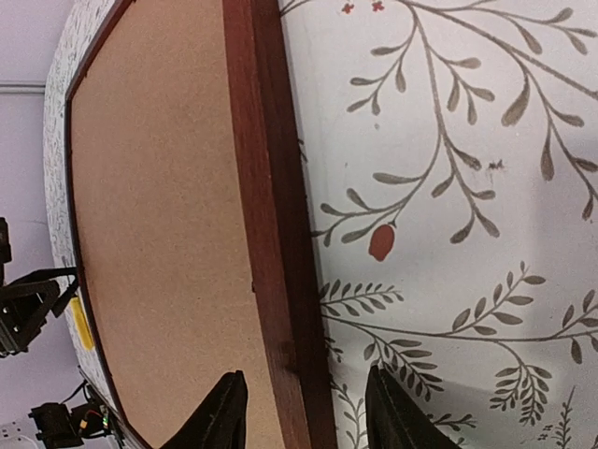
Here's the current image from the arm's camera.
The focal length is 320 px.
**Question:** Give me the direct distance from the point at (329, 78) to the point at (257, 319). (in inches) No need to be exact. Digits only.
**Answer:** 4

**Question:** distance from the point at (260, 259) to the point at (486, 238)? (in inches) No need to be exact. Digits only.
**Answer:** 3

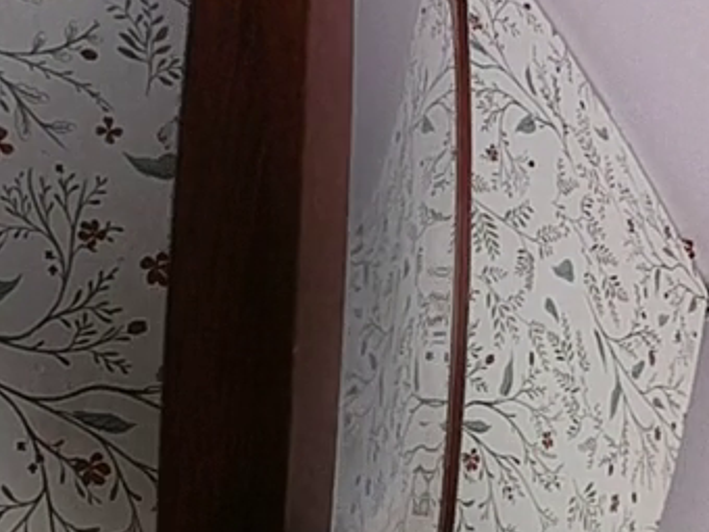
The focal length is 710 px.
**Question:** Give me the direct distance from the point at (522, 184) to the point at (524, 491). (in inches) No need to be exact. Digits only.
**Answer:** 9

**Question:** distance from the point at (528, 468) to the point at (15, 301)? (in inches) No need to be exact. Digits only.
**Answer:** 14

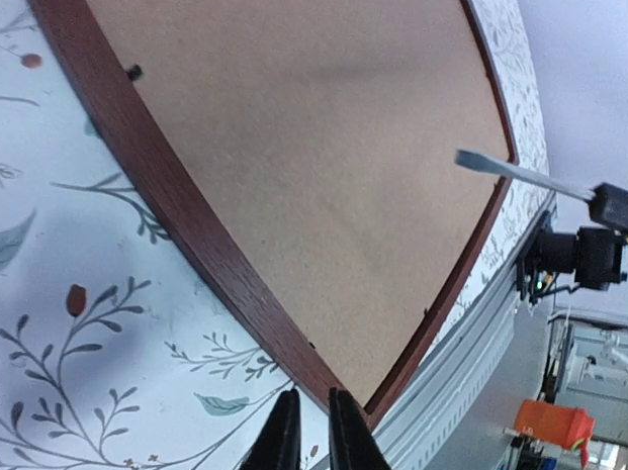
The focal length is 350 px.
**Question:** Give me the direct distance from the point at (461, 53) to the point at (515, 203). (in inches) No need to be exact. Digits only.
**Answer:** 8

**Question:** distance from the point at (565, 424) to the point at (380, 315)? (in inches) No need to be exact. Digits only.
**Answer:** 25

